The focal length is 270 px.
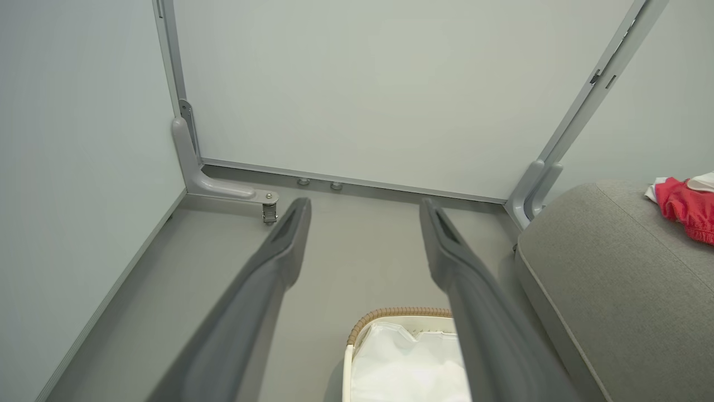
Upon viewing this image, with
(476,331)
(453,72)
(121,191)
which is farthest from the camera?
(453,72)

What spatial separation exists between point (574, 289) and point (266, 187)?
0.776m

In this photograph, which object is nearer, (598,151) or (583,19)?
(583,19)

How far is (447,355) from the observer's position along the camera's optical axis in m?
0.465

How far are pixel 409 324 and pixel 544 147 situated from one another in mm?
654

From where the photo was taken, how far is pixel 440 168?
79.1 cm

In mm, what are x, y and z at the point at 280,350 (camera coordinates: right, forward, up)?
(-137, 482, -287)

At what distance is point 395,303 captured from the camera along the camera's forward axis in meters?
0.599

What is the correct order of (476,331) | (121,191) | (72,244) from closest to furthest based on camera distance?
(476,331), (72,244), (121,191)

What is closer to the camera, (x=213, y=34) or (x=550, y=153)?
(x=213, y=34)

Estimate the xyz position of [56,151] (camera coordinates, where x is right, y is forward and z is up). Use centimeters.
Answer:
(-34.9, 29.4, 4.6)

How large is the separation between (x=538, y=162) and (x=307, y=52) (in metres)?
0.704

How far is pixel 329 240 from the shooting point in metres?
0.704

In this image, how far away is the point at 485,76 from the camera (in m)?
0.640

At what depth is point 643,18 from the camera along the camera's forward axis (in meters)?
0.576

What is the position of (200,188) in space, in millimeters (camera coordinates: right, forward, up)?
(-366, 629, 8)

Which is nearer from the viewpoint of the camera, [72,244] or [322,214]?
[72,244]

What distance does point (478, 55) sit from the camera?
0.612 m

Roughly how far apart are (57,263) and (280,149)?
49.1 cm

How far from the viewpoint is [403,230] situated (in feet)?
2.581

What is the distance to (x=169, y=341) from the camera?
45.5cm

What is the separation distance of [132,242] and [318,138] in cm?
45.0

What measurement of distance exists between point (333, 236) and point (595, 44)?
783mm
